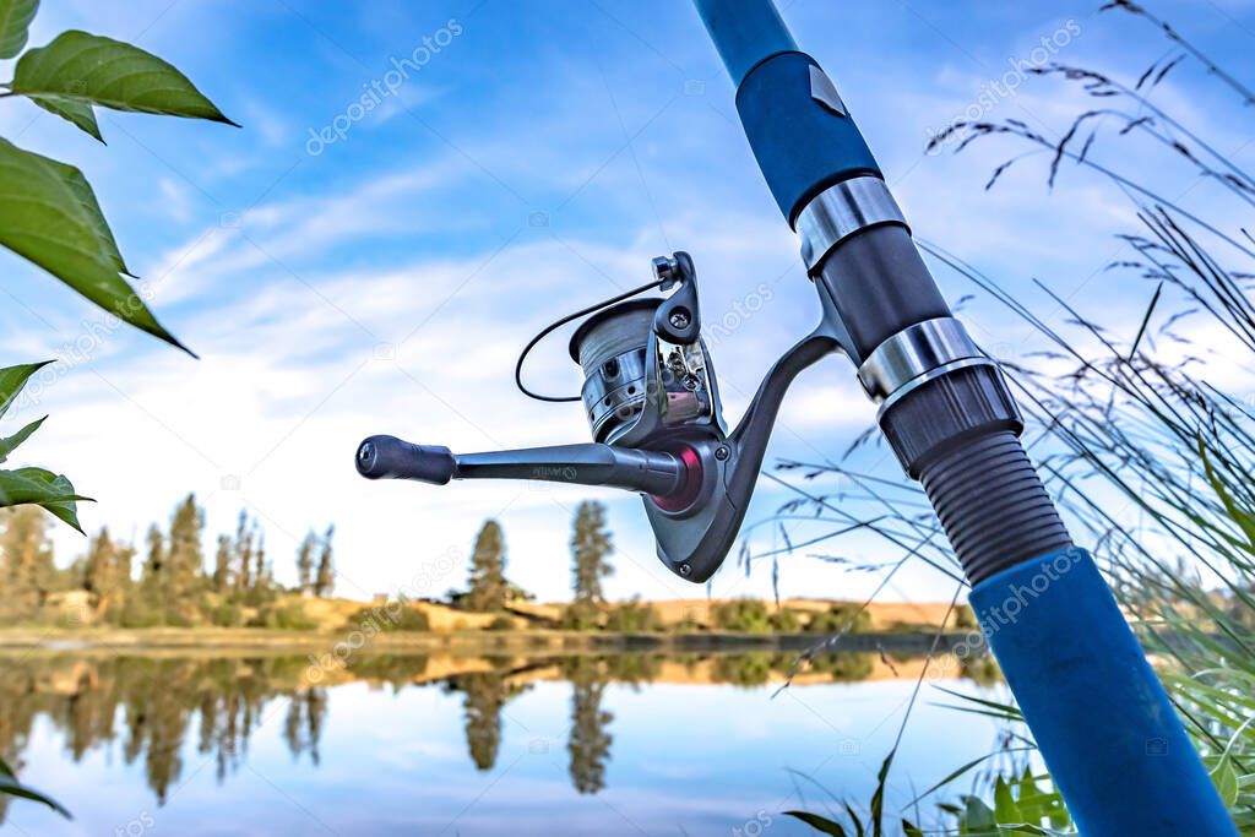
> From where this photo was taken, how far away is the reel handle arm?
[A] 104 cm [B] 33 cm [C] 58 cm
B
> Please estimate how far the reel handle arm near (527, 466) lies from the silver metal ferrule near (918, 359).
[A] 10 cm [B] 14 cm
A
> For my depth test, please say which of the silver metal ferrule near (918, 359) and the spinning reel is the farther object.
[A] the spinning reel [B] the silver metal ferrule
A
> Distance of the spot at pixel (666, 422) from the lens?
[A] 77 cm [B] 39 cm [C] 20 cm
B
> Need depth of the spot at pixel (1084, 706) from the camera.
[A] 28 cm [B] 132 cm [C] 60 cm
A
